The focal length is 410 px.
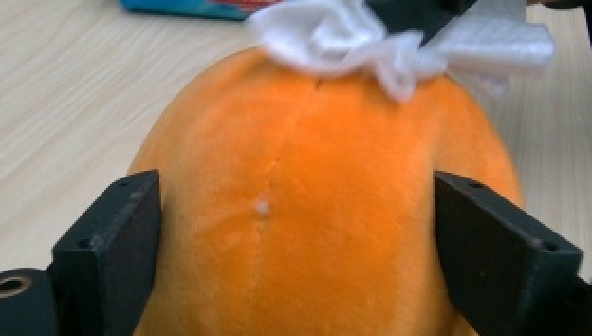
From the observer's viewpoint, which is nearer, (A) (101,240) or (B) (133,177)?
(A) (101,240)

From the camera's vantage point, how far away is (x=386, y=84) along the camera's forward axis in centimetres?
10.5

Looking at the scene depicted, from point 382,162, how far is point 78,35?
0.27m

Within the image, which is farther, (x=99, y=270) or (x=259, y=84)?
(x=259, y=84)

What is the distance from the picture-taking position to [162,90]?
0.25 metres

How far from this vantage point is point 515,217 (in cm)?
7.5

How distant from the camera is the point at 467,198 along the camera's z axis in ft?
0.27

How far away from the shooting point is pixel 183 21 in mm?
301

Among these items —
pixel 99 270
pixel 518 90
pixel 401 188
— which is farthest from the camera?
pixel 518 90

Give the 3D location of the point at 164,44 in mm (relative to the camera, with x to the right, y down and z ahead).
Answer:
(-92, -86, 279)

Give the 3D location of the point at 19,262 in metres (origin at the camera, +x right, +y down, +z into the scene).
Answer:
(-0.116, 0.040, 0.162)

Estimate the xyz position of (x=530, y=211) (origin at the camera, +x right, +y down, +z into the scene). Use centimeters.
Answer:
(11.6, 2.2, 21.7)

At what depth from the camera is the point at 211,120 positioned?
90 mm

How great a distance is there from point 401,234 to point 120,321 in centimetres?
5.3

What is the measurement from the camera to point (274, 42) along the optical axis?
104 millimetres

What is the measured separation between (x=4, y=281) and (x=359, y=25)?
0.09 metres

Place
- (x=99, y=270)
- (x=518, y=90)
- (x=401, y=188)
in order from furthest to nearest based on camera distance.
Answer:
1. (x=518, y=90)
2. (x=401, y=188)
3. (x=99, y=270)

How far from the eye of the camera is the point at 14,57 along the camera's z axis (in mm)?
252

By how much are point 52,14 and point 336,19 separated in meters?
0.28

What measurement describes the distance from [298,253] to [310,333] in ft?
0.04

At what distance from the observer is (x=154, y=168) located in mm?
98

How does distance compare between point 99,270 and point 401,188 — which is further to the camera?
point 401,188
